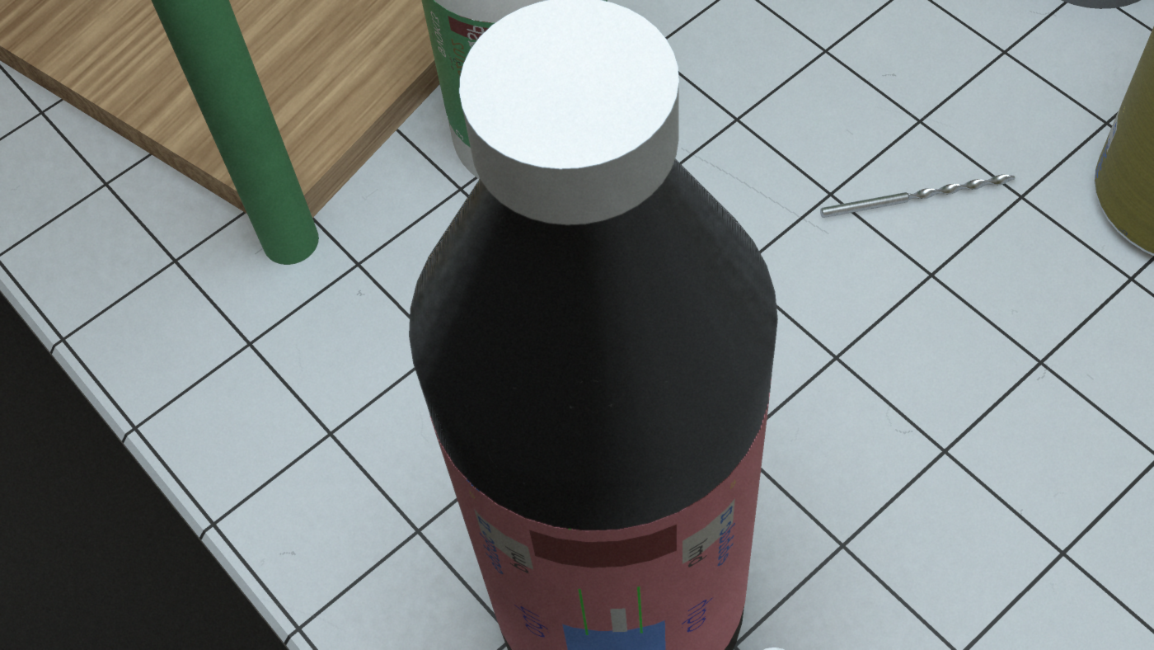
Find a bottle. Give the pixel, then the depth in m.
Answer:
(595, 346), 0.218 m

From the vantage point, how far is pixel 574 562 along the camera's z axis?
265mm

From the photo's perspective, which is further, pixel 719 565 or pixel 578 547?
pixel 719 565

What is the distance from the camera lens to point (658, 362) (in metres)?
0.22

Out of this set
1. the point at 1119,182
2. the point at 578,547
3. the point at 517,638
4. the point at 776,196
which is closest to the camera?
the point at 578,547

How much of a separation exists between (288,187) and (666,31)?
14.0 centimetres

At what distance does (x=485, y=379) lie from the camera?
0.23 metres

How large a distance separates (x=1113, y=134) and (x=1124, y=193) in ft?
0.06

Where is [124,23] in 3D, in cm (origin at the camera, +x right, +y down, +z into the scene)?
(-14.8, -9.8, 46.9)

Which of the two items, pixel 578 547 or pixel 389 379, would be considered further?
pixel 389 379

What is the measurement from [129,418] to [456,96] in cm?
13.1

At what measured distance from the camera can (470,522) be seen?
0.28 meters

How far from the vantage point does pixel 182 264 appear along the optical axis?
0.43 metres

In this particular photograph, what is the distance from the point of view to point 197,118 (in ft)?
1.47

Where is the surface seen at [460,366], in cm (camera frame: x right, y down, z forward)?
(-1.9, 0.7, 23.2)

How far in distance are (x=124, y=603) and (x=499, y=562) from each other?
0.91 meters

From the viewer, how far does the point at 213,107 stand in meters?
0.37

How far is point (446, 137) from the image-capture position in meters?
0.45
